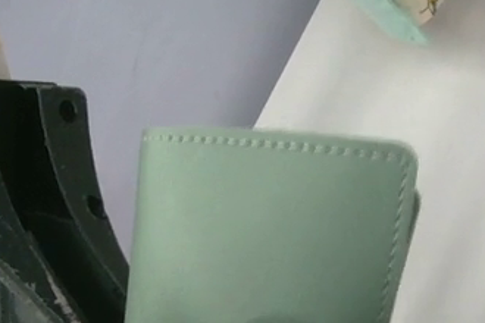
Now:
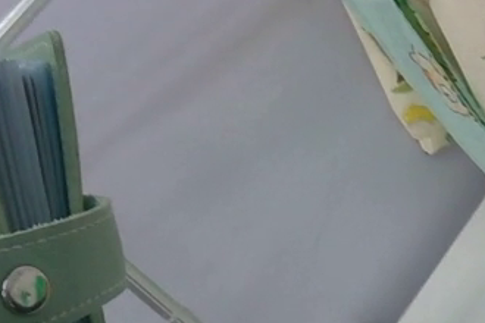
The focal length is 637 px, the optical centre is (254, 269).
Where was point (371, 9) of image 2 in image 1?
out of view
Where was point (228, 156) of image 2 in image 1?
out of view
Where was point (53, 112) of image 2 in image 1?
moved
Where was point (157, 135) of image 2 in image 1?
out of view
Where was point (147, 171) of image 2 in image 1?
out of view
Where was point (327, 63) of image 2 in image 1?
out of view
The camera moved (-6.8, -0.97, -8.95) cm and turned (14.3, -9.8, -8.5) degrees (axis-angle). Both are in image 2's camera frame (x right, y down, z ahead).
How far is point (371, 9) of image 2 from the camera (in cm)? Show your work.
Same point in image 1: out of view, so can't triangulate
Depth by eye ≈ 54.3 cm
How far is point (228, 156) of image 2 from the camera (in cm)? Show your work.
Same point in image 1: out of view, so can't triangulate
Depth by eye ≈ 78.5 cm
